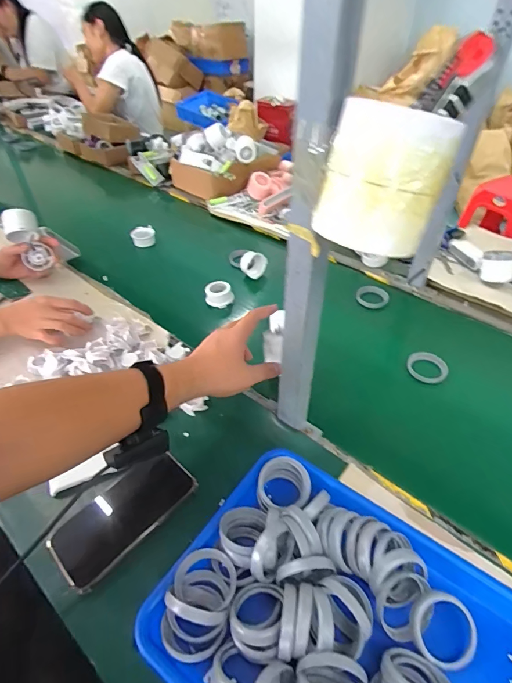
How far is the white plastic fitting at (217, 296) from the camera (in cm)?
76.0
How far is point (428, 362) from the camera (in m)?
0.628
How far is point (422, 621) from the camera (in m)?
0.345
